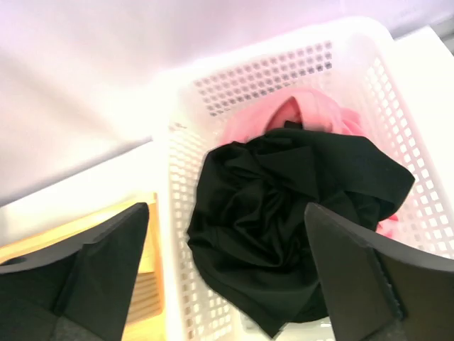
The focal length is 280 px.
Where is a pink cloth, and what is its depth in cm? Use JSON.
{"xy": [305, 106], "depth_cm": 23.9}
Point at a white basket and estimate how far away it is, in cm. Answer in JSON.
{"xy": [342, 57], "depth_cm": 31.9}
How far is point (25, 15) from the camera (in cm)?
22.6
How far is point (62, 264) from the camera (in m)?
0.072
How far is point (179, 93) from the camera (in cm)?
33.9
